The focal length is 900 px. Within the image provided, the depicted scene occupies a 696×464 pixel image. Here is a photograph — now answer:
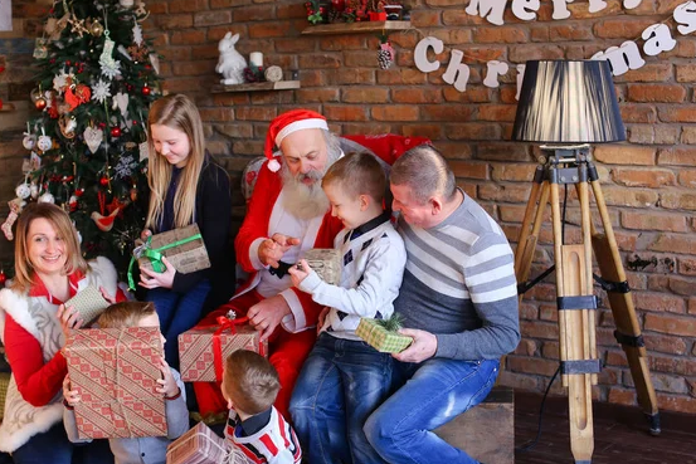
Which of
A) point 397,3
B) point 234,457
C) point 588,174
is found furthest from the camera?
point 397,3

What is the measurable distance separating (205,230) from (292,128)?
2.08 ft

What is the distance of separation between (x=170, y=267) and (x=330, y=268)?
84 centimetres

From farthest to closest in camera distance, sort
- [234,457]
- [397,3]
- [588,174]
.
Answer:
[397,3] > [588,174] > [234,457]

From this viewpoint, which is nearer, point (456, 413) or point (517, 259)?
point (456, 413)

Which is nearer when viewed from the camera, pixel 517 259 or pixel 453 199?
pixel 453 199

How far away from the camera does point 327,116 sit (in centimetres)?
453

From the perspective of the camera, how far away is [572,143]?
341cm

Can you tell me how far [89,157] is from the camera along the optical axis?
441 centimetres

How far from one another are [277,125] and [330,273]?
771 millimetres

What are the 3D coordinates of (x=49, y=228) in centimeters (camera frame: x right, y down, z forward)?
(-109, -1, 329)

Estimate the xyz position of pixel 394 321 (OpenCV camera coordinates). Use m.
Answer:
(0.15, 0.29, 2.89)

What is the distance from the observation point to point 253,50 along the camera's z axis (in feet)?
15.6

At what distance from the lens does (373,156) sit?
3.19 metres

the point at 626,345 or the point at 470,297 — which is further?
the point at 626,345

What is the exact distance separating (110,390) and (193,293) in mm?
825

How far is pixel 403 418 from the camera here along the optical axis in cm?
291

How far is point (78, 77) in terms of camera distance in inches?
167

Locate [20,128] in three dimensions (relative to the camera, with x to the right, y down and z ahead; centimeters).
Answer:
(-180, -57, 493)

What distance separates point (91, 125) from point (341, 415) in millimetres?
2035

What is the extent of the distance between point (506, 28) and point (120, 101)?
1.85 m

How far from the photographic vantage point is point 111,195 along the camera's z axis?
438 cm

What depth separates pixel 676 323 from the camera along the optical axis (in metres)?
3.80
